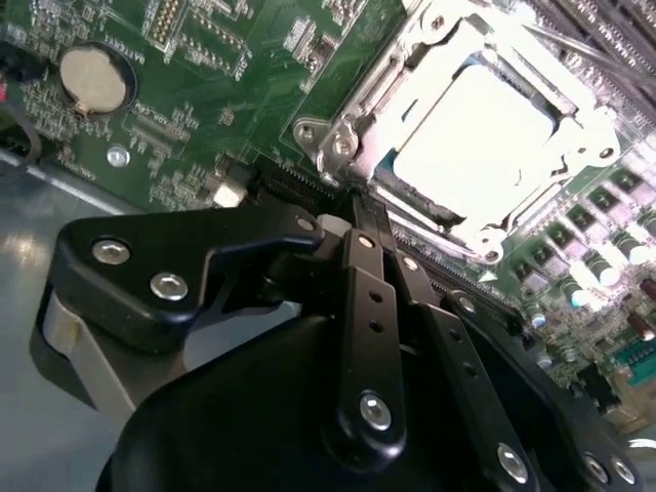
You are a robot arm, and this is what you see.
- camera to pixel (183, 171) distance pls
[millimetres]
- 153 mm
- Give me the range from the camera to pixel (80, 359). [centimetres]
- 7.5 cm
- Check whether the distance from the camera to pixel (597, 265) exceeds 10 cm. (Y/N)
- Y
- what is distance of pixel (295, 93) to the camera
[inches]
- 5.4 in
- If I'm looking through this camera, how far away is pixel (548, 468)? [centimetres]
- 8.1 cm
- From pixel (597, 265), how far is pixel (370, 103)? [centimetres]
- 12.4 cm
